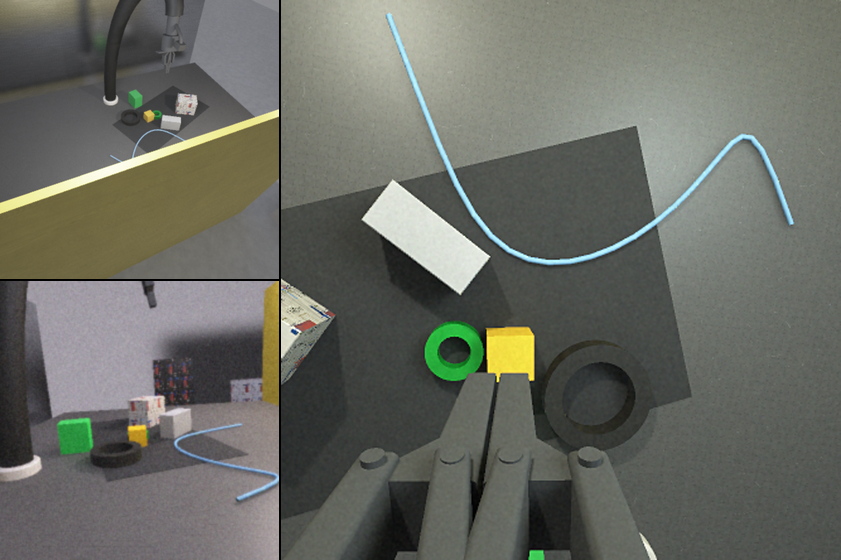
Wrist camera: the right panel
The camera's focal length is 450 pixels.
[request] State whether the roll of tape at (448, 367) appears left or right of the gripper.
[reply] Left.
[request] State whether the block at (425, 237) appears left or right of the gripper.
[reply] Left.
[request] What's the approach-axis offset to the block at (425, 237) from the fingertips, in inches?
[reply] 10.3 in.
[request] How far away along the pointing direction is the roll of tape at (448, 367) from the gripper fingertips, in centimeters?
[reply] 28.5 cm.
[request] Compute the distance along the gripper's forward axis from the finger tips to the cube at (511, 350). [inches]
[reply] 10.7 in.
